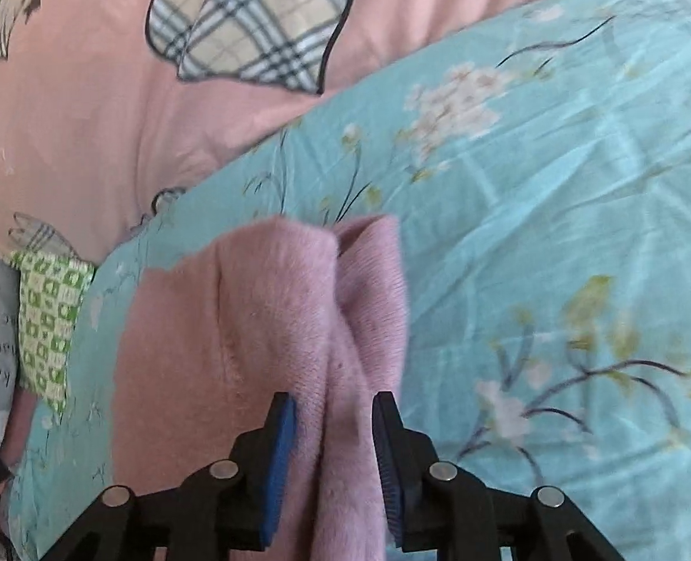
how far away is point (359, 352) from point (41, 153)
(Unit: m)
Approximately 0.461 m.
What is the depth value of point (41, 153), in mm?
It's about 314 mm away.
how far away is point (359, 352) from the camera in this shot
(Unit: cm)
About 15.8 cm.
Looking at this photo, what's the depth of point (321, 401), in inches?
That's 4.9 in.
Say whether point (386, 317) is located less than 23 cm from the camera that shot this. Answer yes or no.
yes
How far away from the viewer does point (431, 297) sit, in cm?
The depth is 16.2 cm.
